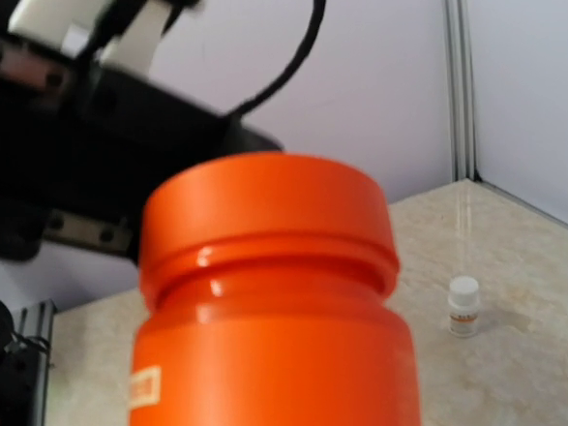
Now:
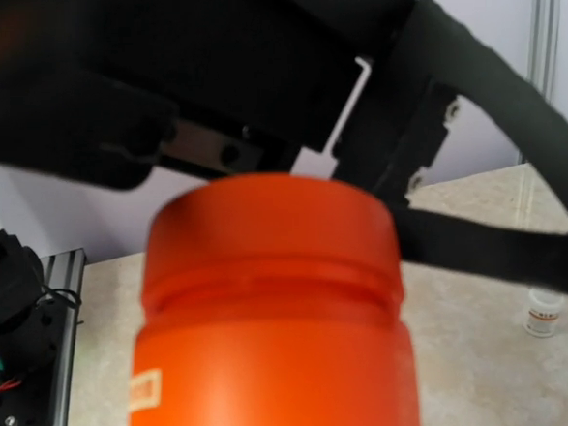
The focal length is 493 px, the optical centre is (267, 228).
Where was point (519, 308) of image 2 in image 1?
[444, 314]
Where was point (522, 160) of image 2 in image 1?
[455, 179]
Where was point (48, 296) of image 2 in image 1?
[22, 344]
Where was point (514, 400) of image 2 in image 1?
[438, 395]
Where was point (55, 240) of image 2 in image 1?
[27, 294]
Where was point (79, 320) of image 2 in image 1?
[51, 364]
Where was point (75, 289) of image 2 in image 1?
[46, 337]
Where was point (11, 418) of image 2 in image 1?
out of view
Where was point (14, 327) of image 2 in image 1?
out of view
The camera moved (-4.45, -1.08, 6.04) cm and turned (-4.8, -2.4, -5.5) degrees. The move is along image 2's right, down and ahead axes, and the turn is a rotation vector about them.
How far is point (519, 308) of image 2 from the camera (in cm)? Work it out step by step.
In image 1: (444, 314)
Lens distortion: too large to triangulate
Depth by eye ≈ 46.7 cm
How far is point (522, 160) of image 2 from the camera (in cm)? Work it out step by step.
In image 1: (455, 179)
Lens distortion: too large to triangulate
Depth by eye ≈ 79.1 cm
